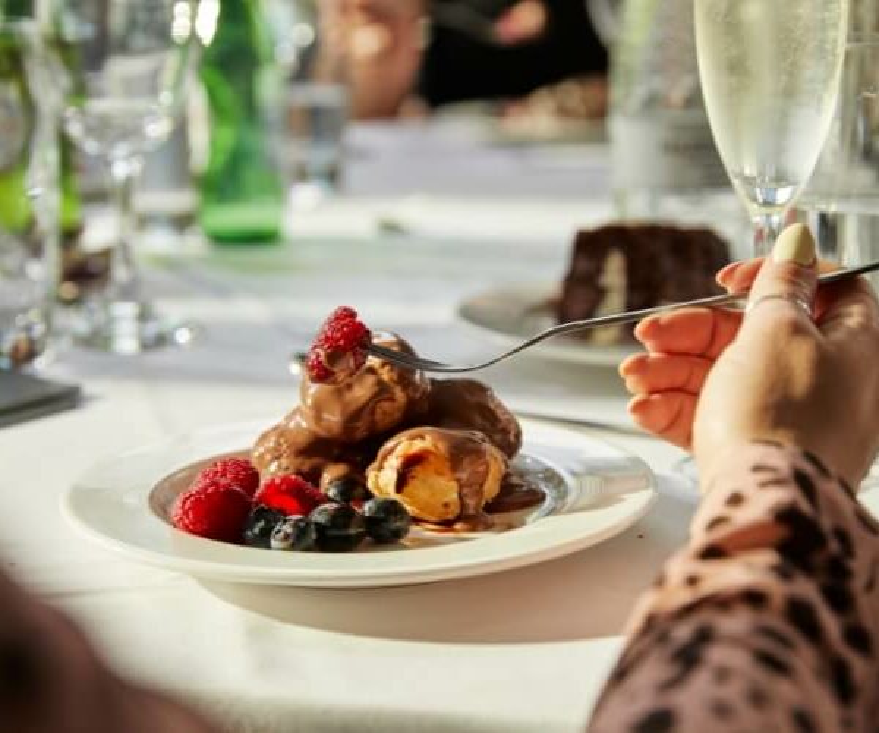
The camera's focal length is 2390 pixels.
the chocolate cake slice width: 0.066 meters
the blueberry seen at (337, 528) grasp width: 0.020 meters
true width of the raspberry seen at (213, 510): 0.022 meters
